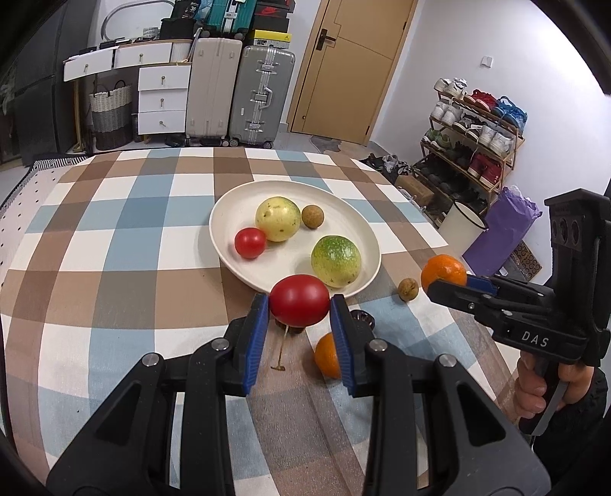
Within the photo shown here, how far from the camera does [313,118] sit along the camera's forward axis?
79.58 inches

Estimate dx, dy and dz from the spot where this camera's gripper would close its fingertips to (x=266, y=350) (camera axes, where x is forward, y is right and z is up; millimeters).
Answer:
(45, -26, -56)

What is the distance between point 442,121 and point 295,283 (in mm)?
1662

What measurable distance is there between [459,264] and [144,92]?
1.687 metres

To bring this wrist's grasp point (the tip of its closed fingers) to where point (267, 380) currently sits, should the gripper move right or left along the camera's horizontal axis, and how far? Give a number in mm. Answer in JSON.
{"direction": "left", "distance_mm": 24}

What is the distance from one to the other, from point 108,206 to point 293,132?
208.3 centimetres

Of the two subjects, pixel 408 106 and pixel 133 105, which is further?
pixel 408 106

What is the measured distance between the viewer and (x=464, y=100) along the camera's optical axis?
102.7 cm

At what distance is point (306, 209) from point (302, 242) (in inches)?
1.64

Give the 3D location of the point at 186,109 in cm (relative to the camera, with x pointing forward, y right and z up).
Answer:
(122.9, -72.4, 83.8)

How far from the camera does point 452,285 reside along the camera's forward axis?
0.147m

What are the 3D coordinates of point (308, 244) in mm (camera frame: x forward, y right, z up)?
(279, 12, -7)

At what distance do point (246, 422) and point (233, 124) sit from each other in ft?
5.286

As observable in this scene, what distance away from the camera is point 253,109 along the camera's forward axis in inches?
53.13

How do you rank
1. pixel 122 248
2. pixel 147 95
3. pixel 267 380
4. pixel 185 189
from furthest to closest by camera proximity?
pixel 147 95 → pixel 185 189 → pixel 122 248 → pixel 267 380

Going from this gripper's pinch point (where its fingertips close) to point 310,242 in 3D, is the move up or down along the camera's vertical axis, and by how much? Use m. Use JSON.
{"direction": "up", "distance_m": 0.031}

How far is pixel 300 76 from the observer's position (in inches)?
66.54

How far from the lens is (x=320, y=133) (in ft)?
7.098

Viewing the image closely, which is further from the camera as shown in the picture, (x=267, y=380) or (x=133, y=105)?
(x=133, y=105)

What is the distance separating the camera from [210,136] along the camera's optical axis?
4.650 feet

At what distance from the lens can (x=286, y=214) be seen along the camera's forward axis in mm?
237

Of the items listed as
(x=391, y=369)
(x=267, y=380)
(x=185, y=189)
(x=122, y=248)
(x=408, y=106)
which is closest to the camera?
(x=391, y=369)

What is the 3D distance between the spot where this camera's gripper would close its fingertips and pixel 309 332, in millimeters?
84

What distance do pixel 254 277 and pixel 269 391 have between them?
0.109 metres

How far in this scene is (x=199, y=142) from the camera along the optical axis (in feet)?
4.628

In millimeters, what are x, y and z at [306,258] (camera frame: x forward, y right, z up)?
(263, 9, -21)
